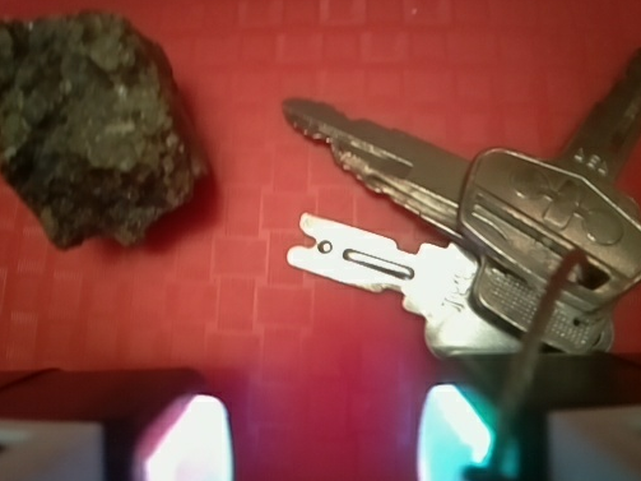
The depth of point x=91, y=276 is 7.4 cm.
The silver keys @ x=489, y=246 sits 6.6 cm from the camera.
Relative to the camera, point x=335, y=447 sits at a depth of 6.6 cm.
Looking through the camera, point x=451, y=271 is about 6.8 cm away.
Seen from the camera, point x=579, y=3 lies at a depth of 7.8 cm.
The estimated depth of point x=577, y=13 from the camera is 7.7 cm.
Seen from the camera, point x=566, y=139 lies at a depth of 7.3 cm.
